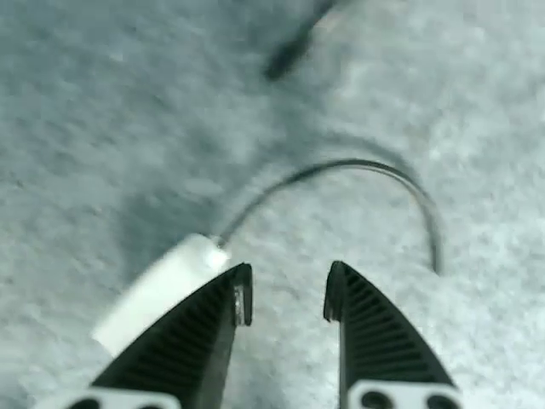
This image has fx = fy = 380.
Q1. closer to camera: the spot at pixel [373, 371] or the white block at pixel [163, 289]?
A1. the spot at pixel [373, 371]

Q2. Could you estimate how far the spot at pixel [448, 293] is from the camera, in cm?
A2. About 16.3cm from the camera.

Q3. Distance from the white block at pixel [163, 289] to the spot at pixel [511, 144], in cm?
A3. Roughly 14.0cm in a straight line.

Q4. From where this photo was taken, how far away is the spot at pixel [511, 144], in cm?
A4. Roughly 13.6cm.

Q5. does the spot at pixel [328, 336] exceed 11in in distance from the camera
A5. No

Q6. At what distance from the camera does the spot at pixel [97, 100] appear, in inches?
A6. 5.2in, roughly.

